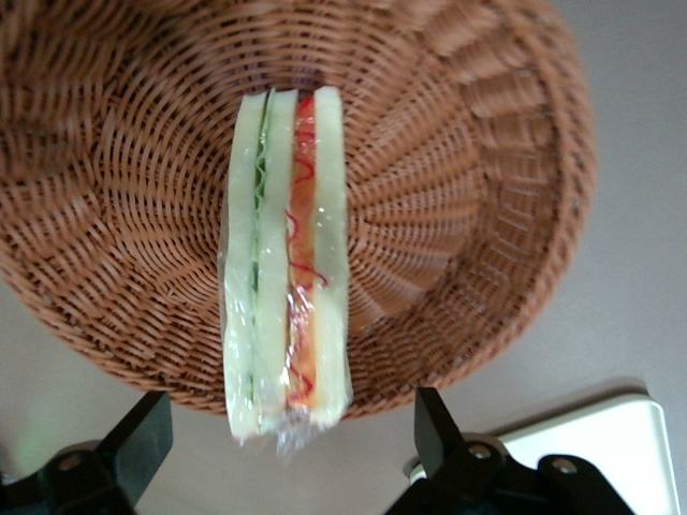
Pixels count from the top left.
50 cm — is the spot at pixel column 101, row 237 closer than that to the camera? Answer yes or no.
Yes
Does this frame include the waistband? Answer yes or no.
No
What is the true 3D distance from the spot at pixel column 616, row 219 to the spot at pixel column 184, row 150?
Roughly 27.1 cm.
Can you see a sandwich? Answer yes or no.
Yes
